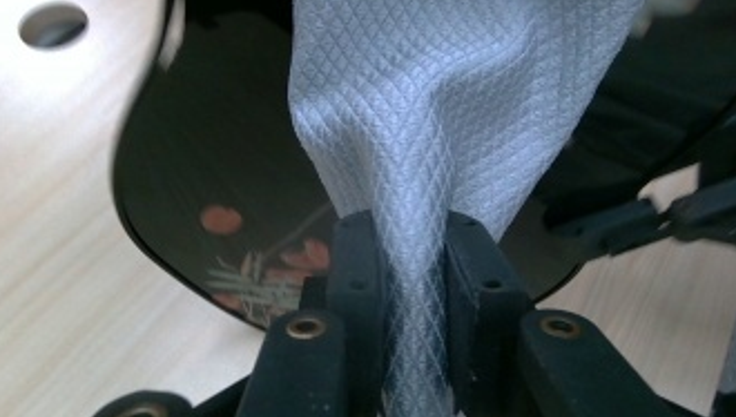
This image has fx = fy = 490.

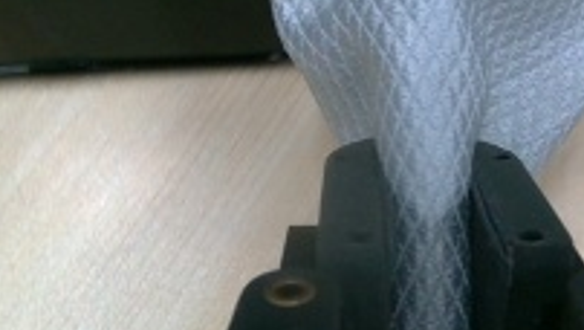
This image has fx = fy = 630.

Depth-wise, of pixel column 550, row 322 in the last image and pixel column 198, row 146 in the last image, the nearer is pixel column 550, row 322 in the last image.
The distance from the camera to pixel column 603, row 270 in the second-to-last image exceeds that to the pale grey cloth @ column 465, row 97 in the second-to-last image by two hundred twenty millimetres.
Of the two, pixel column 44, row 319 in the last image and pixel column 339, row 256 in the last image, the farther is pixel column 44, row 319 in the last image.
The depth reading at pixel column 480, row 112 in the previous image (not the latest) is ninety-four millimetres.
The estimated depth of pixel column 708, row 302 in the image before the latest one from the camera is three hundred seven millimetres.
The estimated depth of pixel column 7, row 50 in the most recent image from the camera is one hundred twenty-nine millimetres.
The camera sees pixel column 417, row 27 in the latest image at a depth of eighty-two millimetres.
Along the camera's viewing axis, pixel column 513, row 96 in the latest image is ninety-six millimetres out.
